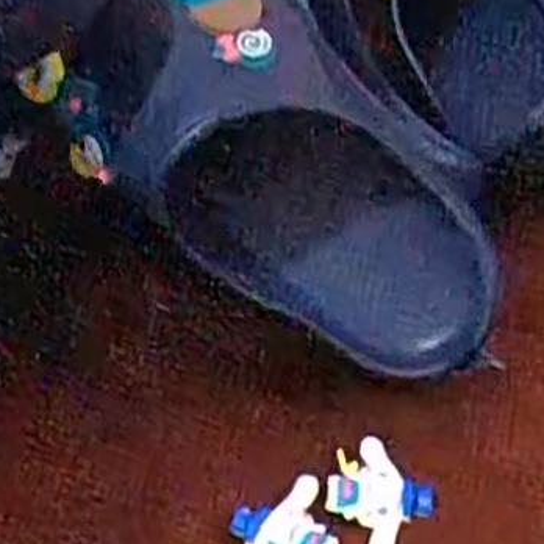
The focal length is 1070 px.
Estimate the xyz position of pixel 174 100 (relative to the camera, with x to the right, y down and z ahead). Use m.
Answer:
(-0.040, -0.070, 0.439)

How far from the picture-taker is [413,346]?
47.9 cm

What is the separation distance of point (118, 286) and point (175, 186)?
0.176 feet

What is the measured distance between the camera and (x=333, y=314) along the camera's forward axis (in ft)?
1.547

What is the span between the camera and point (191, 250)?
1.518ft

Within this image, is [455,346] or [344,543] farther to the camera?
[455,346]

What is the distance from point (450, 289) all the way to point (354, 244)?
48 millimetres

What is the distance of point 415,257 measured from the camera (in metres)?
0.466

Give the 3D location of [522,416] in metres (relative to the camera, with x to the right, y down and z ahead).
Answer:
(0.111, 0.064, 0.470)

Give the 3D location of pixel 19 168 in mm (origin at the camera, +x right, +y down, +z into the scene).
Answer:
(-109, -45, 459)

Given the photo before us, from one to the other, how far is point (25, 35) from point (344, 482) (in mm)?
228

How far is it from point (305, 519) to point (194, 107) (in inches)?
6.90

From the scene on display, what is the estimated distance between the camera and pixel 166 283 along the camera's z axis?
0.468m

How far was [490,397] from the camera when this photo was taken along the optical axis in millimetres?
469

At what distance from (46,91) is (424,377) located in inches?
8.06

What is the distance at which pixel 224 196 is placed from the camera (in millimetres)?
453

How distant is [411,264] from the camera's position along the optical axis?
1.528ft

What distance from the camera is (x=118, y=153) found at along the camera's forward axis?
17.70 inches

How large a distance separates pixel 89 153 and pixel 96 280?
0.057 metres
